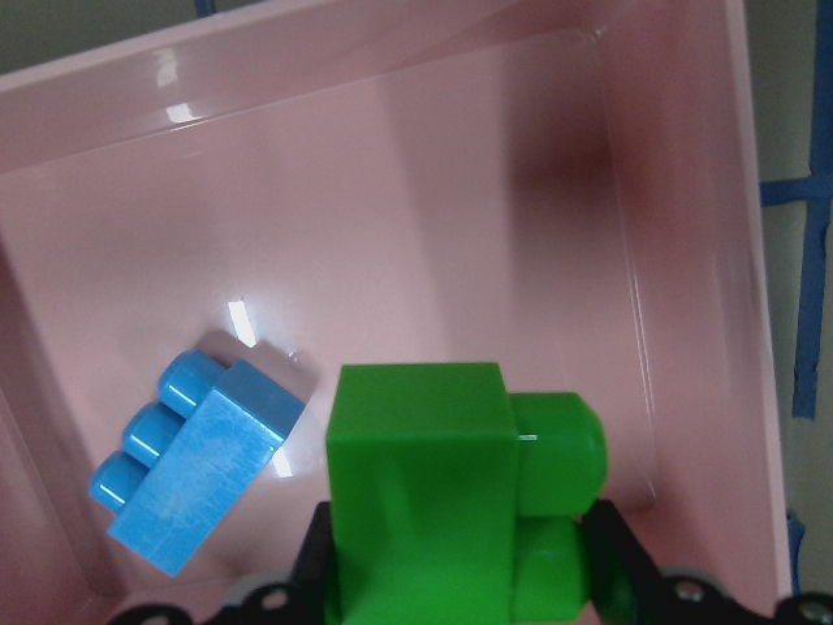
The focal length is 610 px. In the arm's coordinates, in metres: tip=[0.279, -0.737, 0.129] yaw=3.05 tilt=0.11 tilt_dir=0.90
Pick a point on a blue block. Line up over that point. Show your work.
Blue block: pixel (195, 452)
Going straight down, the gripper lands at: (463, 530)
Error right in the image ≈ -0.114 m
Error up in the image ≈ -0.019 m (measured in the arm's xy plane; from this camera angle, the point appears above the landing spot)
Image right, in the arm's axes = (cos(yaw), sin(yaw)) = (cos(3.05), sin(3.05)) = (-0.996, 0.091)
Image up, in the arm's axes = (-sin(yaw), cos(yaw)) = (-0.091, -0.996)
Move = error right · image right + error up · image up = -0.114 · (-0.996, 0.091) + (-0.019) · (-0.091, -0.996) = (0.115, 0.009) m
Goal = tip + move = (0.279, -0.737) + (0.115, 0.009) = (0.394, -0.728) m
Length of the move = √(0.115² + 0.009²) = 0.115 m
Lined up before moving (within 0.02 m)? 0.115 ≥ 0.02, so no
